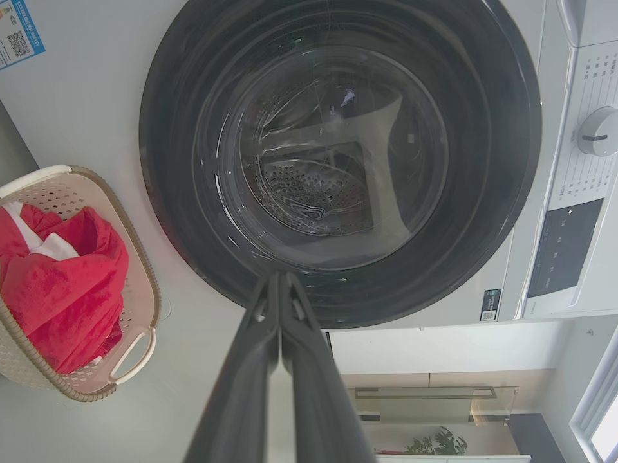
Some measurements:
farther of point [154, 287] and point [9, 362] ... Point [154, 287].
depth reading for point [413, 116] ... 44.0 cm.
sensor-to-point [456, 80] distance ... 38.5 cm.
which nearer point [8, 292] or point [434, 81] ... Point [8, 292].
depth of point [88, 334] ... 38.5 cm.
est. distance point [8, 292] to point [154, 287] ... 22.3 cm.
